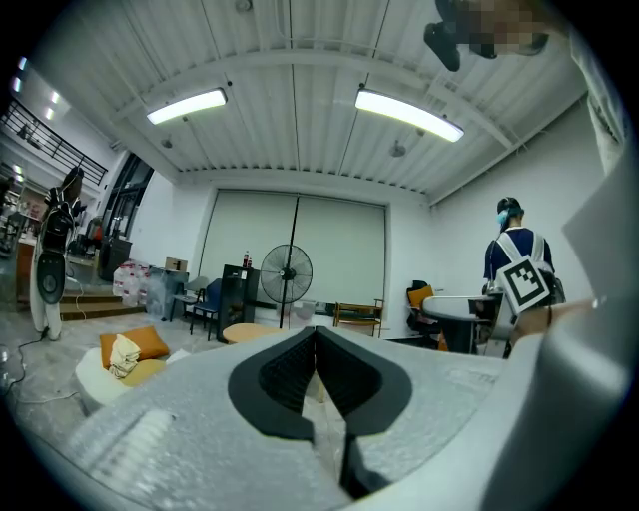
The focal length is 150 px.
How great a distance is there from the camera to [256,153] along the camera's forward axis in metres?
2.182

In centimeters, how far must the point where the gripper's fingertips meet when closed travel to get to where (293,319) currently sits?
229.6

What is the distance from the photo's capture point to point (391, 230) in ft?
8.447

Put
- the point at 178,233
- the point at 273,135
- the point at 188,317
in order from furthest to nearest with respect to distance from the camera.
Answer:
1. the point at 178,233
2. the point at 188,317
3. the point at 273,135

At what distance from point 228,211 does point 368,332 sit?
3429 millimetres

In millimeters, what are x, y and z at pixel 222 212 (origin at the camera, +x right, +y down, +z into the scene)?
(-1882, -836, 2715)

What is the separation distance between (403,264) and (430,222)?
3.925 ft

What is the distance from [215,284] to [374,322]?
254.0 centimetres

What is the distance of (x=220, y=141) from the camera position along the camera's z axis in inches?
72.74

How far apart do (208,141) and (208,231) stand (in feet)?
5.464

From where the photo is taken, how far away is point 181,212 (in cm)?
244.9

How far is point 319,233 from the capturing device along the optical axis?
8.934 feet

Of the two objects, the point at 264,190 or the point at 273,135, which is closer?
the point at 273,135

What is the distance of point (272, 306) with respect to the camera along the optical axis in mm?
2503

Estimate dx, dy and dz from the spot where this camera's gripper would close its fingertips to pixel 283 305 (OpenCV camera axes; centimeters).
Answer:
(-44.4, 65.8, 184.0)

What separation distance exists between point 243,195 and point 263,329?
2.595 meters

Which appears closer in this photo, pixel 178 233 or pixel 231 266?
pixel 231 266

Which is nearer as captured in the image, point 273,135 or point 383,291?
point 273,135

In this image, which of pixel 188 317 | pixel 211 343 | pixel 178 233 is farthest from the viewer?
pixel 178 233

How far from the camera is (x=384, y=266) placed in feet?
8.654

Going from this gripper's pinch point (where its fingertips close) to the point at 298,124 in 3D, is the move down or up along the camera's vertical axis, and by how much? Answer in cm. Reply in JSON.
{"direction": "up", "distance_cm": 175.5}

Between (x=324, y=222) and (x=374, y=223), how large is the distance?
38.57 inches

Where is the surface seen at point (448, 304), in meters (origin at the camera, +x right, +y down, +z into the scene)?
(0.171, 0.066, 0.151)

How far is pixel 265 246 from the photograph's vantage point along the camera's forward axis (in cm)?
264.5

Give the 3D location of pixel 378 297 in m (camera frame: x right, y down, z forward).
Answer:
(1.139, 0.802, 2.528)

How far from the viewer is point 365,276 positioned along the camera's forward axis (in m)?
2.594

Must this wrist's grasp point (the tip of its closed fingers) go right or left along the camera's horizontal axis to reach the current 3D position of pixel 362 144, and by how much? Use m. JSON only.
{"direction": "right", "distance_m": 0.675}
